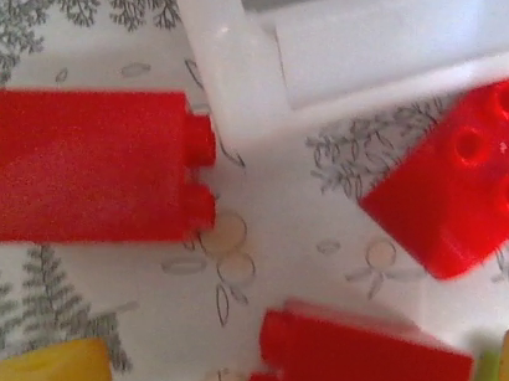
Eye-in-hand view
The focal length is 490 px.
Looking at this shot, is the four-stud red brick @ (x=466, y=175) on the right side of the fingertips?
yes

which way does the smooth-sided red brick @ (x=92, y=168) need to move to get to the four-stud red brick @ (x=466, y=175)? left or right?
right

Moving 2 cm along the pointing direction, do the gripper's fingertips undershoot the four-stud red brick @ (x=466, y=175)?
yes

